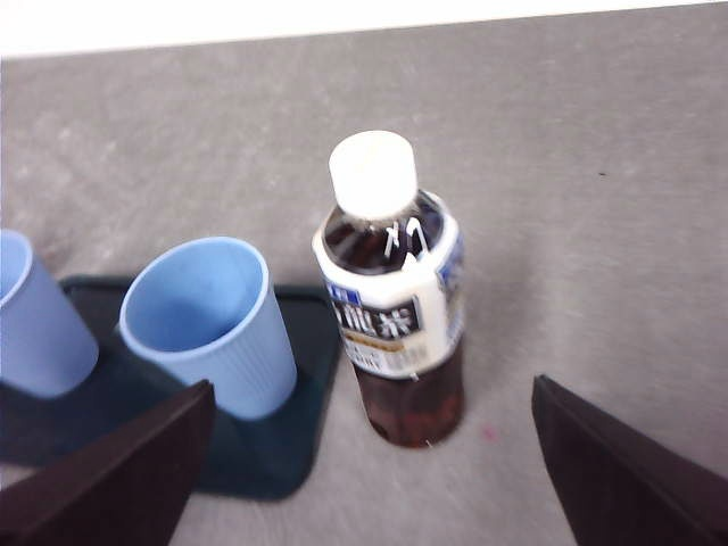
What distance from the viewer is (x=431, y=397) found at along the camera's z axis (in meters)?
0.270

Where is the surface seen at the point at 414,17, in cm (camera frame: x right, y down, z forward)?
(5.1, -31.4, 63.7)

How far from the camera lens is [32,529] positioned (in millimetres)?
67

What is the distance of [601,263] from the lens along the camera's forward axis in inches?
15.21

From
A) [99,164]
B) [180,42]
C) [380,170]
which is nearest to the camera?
[380,170]

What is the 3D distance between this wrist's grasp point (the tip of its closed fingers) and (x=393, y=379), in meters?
0.127

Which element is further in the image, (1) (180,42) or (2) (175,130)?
(1) (180,42)

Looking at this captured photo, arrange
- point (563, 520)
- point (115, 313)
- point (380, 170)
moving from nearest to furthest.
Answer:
point (380, 170) → point (563, 520) → point (115, 313)

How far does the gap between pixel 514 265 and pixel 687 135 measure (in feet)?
0.703

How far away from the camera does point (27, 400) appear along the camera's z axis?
371mm

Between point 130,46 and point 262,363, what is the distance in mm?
611

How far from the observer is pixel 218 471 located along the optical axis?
1.057 feet

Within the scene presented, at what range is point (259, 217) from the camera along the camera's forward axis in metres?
0.467

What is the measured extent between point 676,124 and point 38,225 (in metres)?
0.607

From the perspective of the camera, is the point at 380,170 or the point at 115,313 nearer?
the point at 380,170

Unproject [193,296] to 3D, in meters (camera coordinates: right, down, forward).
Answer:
(-0.114, 0.016, 0.326)

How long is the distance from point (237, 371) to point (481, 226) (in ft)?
0.773

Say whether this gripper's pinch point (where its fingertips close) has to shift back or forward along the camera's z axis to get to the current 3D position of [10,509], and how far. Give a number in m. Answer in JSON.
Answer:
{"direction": "back", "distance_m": 0.052}

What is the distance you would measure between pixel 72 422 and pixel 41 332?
7.1 centimetres

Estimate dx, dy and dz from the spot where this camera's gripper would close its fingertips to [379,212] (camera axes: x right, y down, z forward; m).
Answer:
(0.001, -0.051, 0.063)

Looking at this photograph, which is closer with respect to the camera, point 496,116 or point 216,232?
point 216,232

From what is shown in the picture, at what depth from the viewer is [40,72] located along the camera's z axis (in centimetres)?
69.7

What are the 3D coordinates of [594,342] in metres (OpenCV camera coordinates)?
(0.150, 0.049, 0.348)

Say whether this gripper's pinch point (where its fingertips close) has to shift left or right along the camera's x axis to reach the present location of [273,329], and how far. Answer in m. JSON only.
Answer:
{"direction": "left", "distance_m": 0.058}

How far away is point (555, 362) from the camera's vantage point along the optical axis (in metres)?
0.343

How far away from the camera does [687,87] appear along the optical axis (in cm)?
49.8

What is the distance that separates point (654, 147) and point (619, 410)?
0.842 ft
